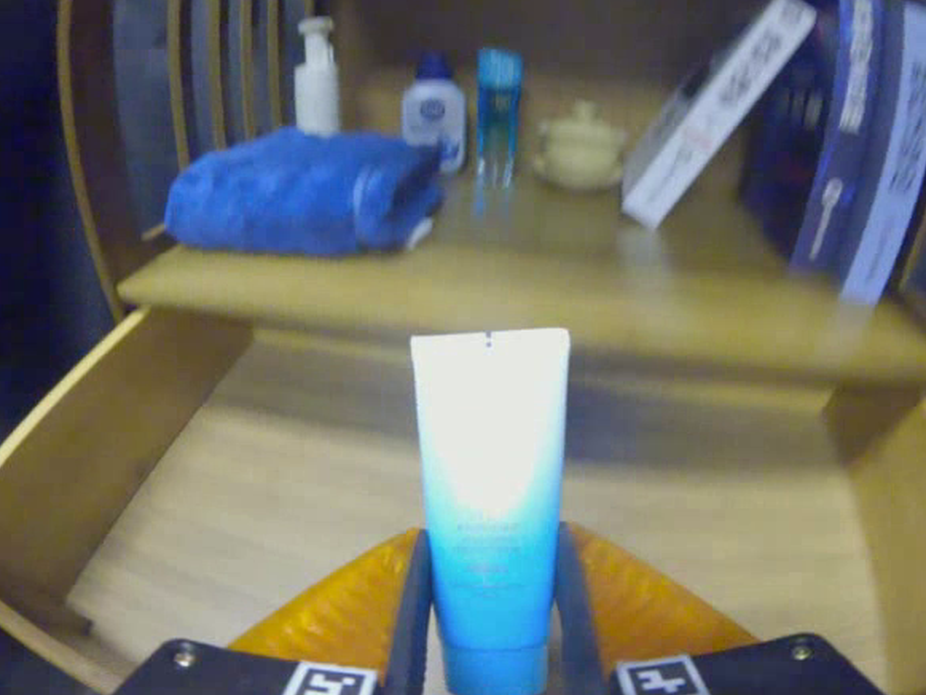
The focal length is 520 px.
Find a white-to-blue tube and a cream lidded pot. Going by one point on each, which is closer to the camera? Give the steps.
White-to-blue tube: at (490, 493), depth ≈ 11.9 cm
Cream lidded pot: at (580, 145), depth ≈ 39.6 cm
Comparison: 11.9 < 39.6
Answer: white-to-blue tube
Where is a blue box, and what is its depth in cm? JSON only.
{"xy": [499, 113], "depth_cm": 40.4}
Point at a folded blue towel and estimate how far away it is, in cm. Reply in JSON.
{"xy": [303, 195], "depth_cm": 25.9}
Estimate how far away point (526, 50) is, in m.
0.435
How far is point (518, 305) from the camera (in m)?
0.241
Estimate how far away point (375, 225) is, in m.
0.274
